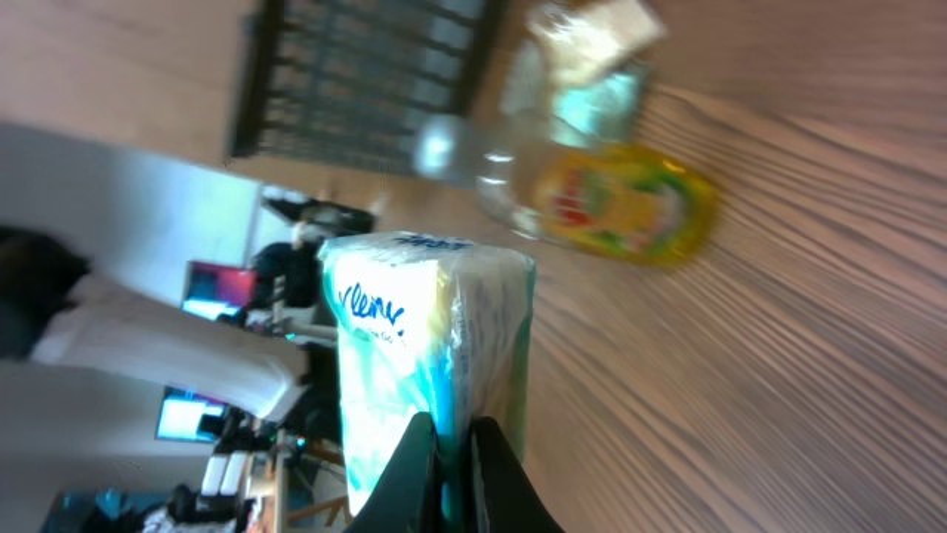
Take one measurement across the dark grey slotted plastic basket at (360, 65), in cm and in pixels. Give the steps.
Physical size ≈ 27.2 cm
Opposite edges: (243, 67), (476, 89)
Apparent size = √((476 - 243)² + (89 - 67)²) = 234 px
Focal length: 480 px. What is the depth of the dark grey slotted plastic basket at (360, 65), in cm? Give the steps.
Depth = focal length · physical size / apparent size = 480 · 27.2 / 234 = 55.8 cm
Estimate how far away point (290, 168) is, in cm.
93.2
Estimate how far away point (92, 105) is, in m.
0.781
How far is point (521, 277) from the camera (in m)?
0.108
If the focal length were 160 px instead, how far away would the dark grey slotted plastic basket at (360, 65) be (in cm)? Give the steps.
Depth = focal length · physical size / apparent size = 160 · 27.2 / 234 = 18.6 cm
